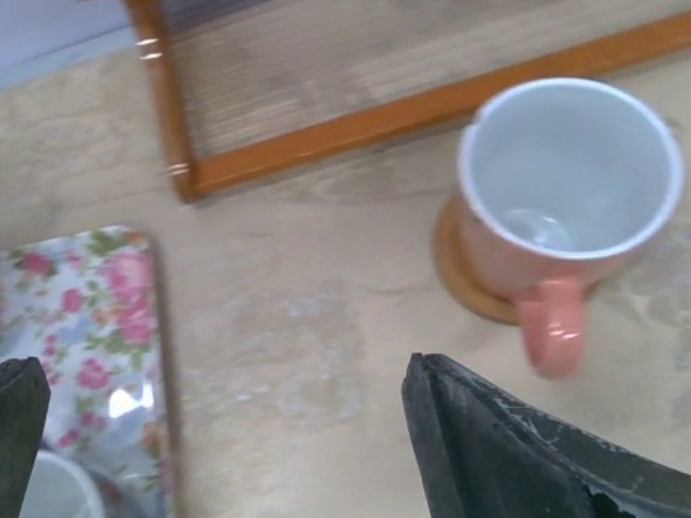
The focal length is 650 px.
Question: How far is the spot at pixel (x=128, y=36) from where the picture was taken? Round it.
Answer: 0.45 metres

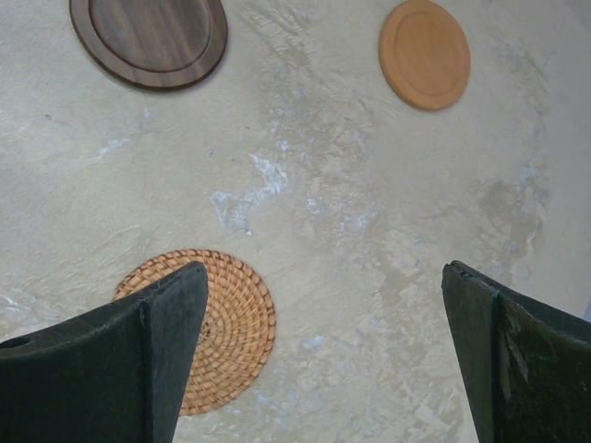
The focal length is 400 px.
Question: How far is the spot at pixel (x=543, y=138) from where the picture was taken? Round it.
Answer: 0.37 metres

